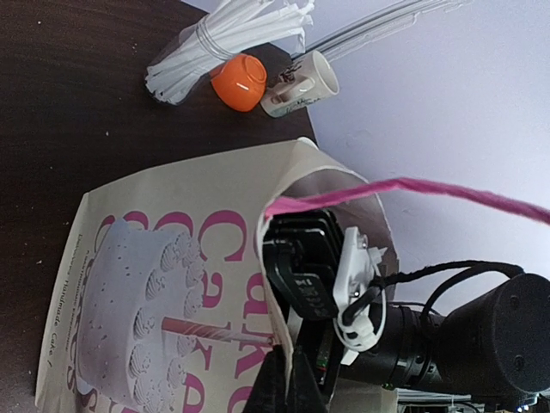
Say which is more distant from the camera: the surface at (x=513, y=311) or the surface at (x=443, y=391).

surface at (x=443, y=391)

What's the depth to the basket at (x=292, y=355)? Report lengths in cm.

not in view

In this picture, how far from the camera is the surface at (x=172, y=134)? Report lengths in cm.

35.7

